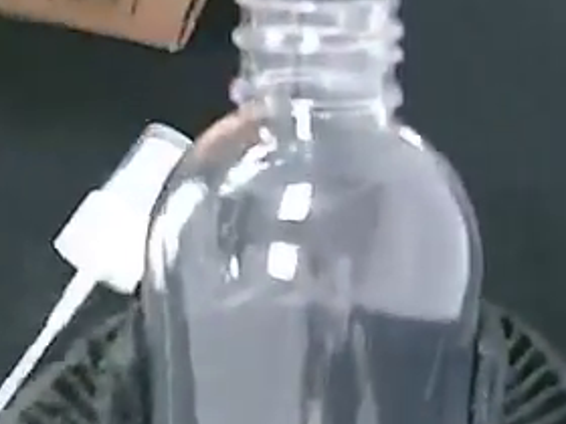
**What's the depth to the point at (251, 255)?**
13.0 cm

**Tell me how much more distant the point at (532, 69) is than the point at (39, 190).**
4.8 cm

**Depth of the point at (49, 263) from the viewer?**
24.1 cm

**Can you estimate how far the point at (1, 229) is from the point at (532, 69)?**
17.0 cm

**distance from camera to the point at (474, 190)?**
27.8 cm

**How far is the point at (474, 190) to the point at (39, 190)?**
12.7 cm

